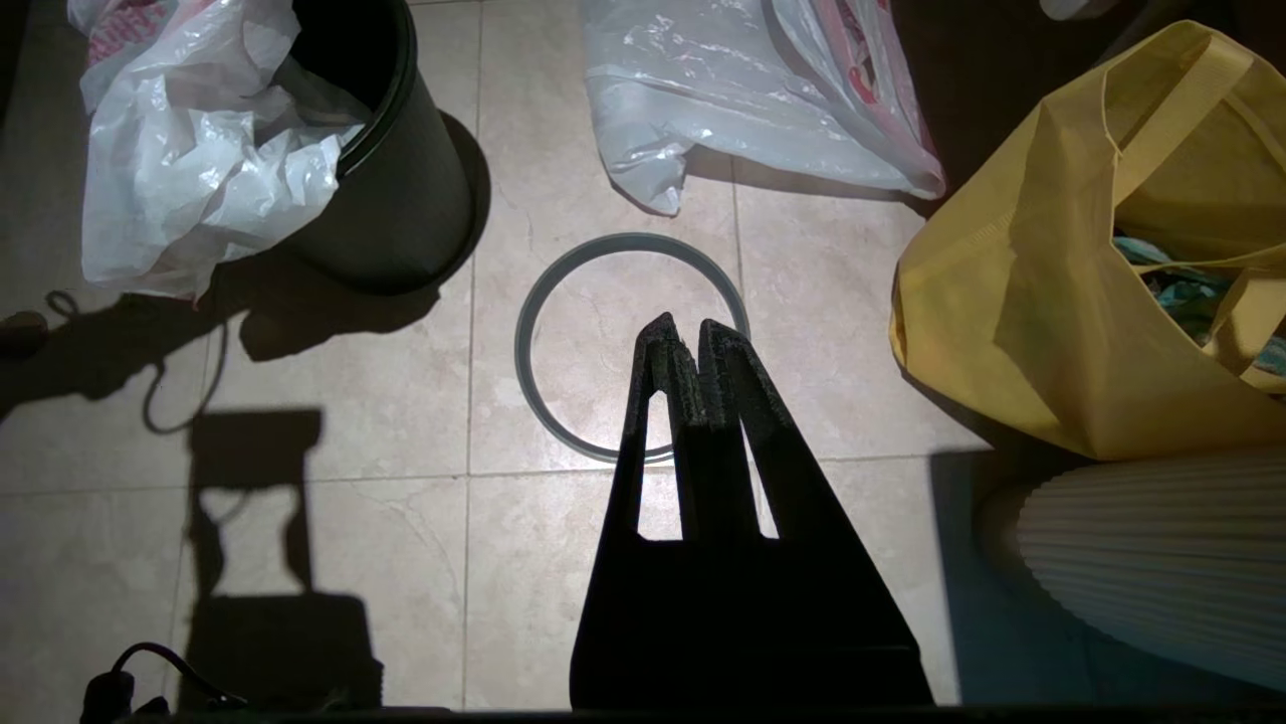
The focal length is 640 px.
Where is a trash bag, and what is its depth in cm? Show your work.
Pixel: (770, 81)
Opposite edges: (592, 109), (913, 89)
Size in the image = √((913 − 592)² + (109 − 89)²) = 322 px
Physical size ≈ 33.9 cm
Depth = focal length × physical size ÷ size in the image = 640 × 33.9 ÷ 322 = 67.4 cm
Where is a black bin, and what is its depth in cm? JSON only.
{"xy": [386, 239], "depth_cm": 59.4}
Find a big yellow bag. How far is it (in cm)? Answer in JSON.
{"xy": [1033, 333], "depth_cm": 52.8}
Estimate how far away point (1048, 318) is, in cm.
51.1
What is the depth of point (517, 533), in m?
0.651
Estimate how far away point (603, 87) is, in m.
0.697
